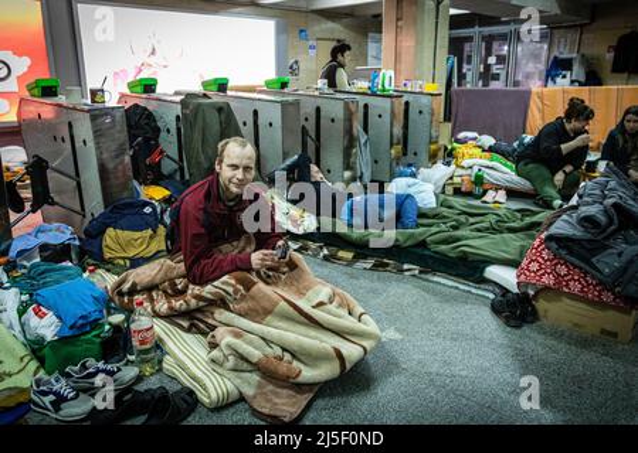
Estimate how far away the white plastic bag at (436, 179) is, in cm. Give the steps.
Endpoints: (453, 165), (435, 191)
Real size ~ 29.5 cm
Size in pixels = sqrt((453 - 435)**2 + (191 - 165)**2) = 32 px
Focal length ~ 480 px
Distance = focal length * real size / size in pixels = 480 * 29.5 / 32 = 442.5 cm
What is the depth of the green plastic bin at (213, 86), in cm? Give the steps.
Endpoints: (201, 84), (228, 84)
Real size ~ 23.7 cm
Size in pixels = 228 - 201 = 27 px
Distance = focal length * real size / size in pixels = 480 * 23.7 / 27 = 421.3 cm
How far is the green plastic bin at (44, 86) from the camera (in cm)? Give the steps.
Endpoints: (26, 88), (59, 87)
Real size ~ 24.0 cm
Size in pixels = sqrt((59 - 26)**2 + (88 - 87)**2) = 33 px
Distance = focal length * real size / size in pixels = 480 * 24.0 / 33 = 349.1 cm
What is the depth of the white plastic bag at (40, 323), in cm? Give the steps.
Endpoints: (20, 323), (61, 323)
Real size ~ 15.3 cm
Size in pixels = 61 - 20 = 41 px
Distance = focal length * real size / size in pixels = 480 * 15.3 / 41 = 179.1 cm
